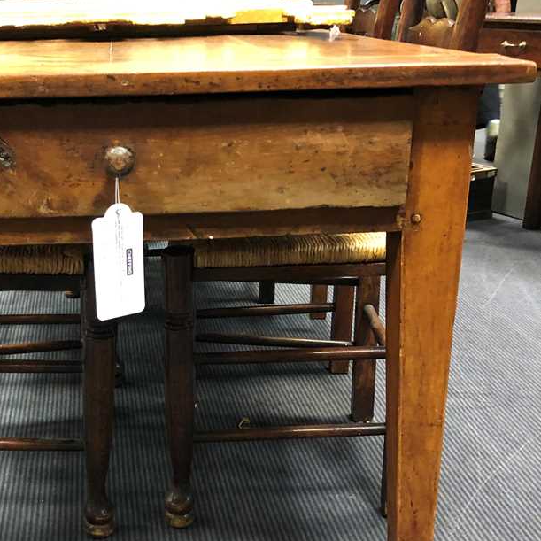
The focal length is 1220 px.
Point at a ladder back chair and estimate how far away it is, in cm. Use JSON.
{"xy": [336, 250], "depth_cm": 170.8}
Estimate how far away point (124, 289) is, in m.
1.305
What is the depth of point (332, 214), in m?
1.316
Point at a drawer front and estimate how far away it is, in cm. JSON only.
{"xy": [79, 148], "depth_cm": 126.0}
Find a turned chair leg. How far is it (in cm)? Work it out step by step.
Location: (180, 382)
Opposite edges: (177, 247), (180, 526)
Size in pixels = √((180 − 177)² + (526 − 247)²) = 279 px
True size ≈ 39.2 cm
Distance from the camera = focal length × true size ÷ size in pixels = 1220 × 39.2 ÷ 279 = 171.4 cm
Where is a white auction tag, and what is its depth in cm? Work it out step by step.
Location: (119, 261)
Opposite edges: (119, 202), (119, 316)
Size in pixels = 316 − 202 = 114 px
True size ≈ 12.0 cm
Distance from the camera = focal length × true size ÷ size in pixels = 1220 × 12.0 ÷ 114 = 128.4 cm
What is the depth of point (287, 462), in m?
1.962
